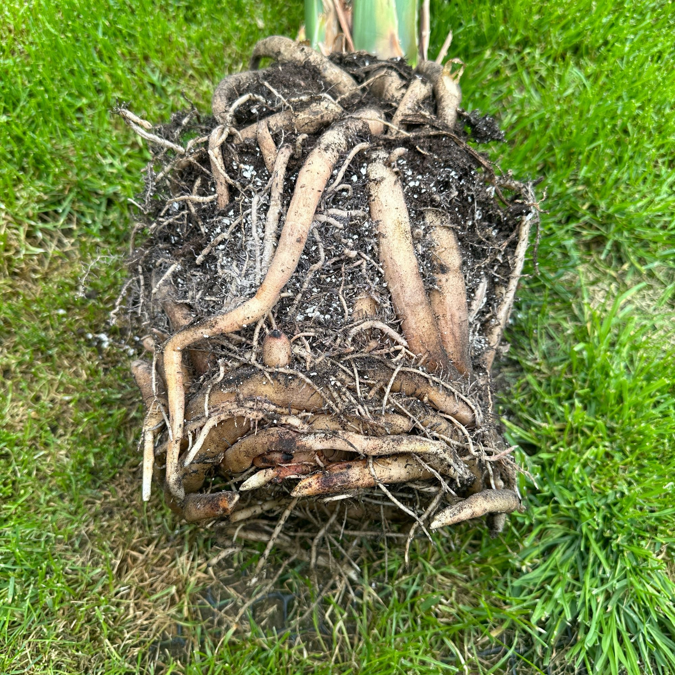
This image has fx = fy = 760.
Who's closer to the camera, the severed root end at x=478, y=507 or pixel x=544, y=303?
Looks like the severed root end at x=478, y=507.
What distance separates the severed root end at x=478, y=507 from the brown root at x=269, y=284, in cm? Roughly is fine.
I get 19 centimeters.
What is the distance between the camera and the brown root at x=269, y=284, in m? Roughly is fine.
I'd say 0.46 meters.
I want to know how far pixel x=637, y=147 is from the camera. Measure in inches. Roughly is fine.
Close to 25 inches.
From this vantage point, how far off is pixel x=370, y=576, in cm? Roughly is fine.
I'd estimate 58 centimeters.
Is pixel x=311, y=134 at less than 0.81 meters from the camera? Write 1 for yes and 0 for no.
1
